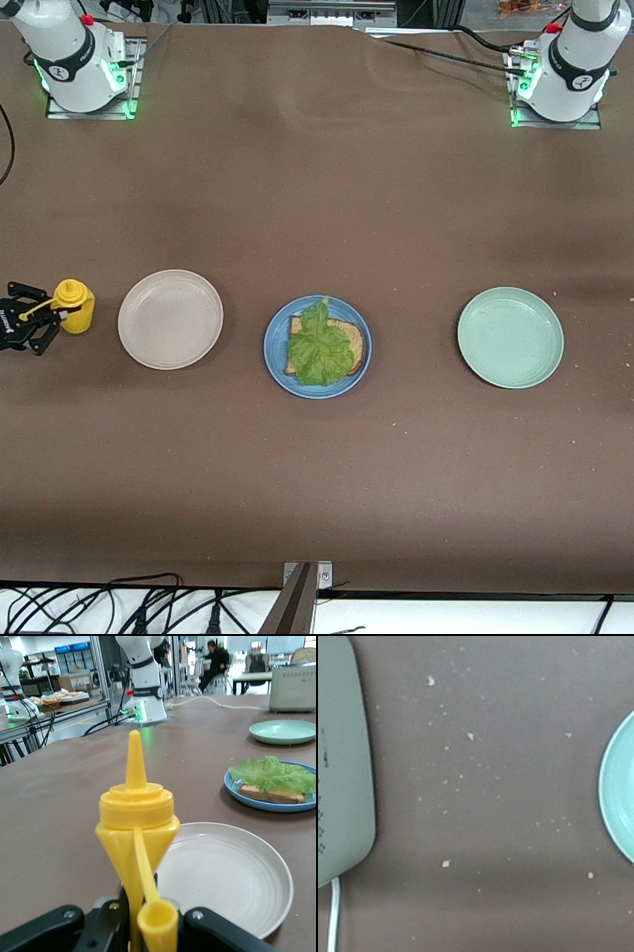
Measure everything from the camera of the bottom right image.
### How far off is the spot at pixel (391, 864) from the spot at pixel (336, 654)?
[A] 21.4 cm
[B] 13.0 cm
[C] 35.3 cm
[A] 21.4 cm

### What's the distance from my viewpoint to the spot at pixel (488, 748)?
[A] 59.2 cm
[B] 27.5 cm
[A] 59.2 cm

### does the spot at pixel (391, 864) exceed 100 cm in distance from the camera
[A] No
[B] Yes
[A] No

### Does the gap between the lens and the spot at pixel (445, 726) exceed 50 cm?
[A] No
[B] Yes
[B] Yes

### Does the spot at pixel (607, 799) lie beyond 20 cm of the camera?
[A] Yes
[B] No
[A] Yes

### From where this photo was taken, how far away is the spot at pixel (439, 721)?
[A] 59.7 cm
[B] 122.4 cm
[A] 59.7 cm

